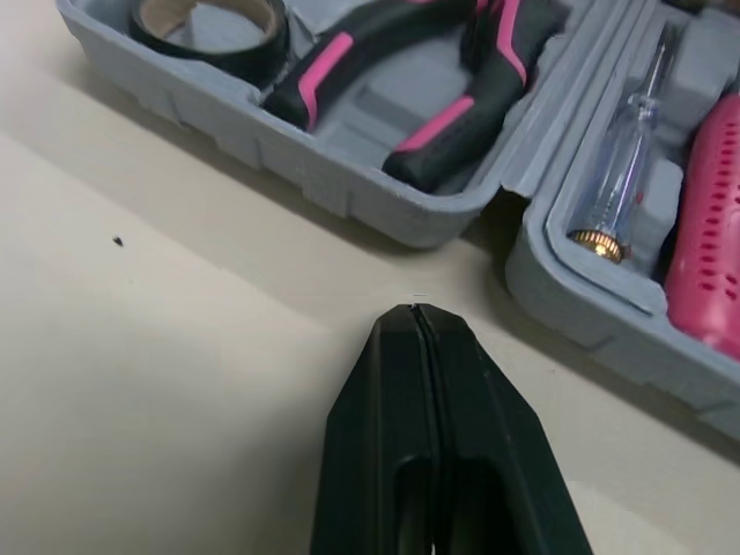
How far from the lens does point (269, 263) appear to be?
102 mm

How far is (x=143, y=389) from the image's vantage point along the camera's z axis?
0.280 ft

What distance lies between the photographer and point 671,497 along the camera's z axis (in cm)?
8.7

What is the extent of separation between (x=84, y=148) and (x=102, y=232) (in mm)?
25

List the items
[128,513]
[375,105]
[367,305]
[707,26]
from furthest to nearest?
1. [707,26]
2. [375,105]
3. [367,305]
4. [128,513]

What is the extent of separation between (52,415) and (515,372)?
0.292ft

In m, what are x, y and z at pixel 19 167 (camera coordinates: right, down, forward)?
(-0.081, -0.025, 0.104)

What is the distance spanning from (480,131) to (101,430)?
0.338 ft

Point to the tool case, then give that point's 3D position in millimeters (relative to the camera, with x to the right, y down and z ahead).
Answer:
(346,190), at (-5, -18, 98)

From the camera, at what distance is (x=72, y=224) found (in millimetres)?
99

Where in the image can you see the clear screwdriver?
[630,152]

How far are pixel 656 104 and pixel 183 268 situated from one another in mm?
143

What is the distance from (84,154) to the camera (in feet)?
0.354

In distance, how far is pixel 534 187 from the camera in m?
0.104

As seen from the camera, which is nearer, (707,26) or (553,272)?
(553,272)

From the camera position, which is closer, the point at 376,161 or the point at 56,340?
the point at 56,340

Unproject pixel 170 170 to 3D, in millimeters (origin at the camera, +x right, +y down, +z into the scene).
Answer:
(-49, -26, 110)

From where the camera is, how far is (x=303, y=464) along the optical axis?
0.274 ft

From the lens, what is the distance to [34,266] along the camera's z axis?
9.4 cm
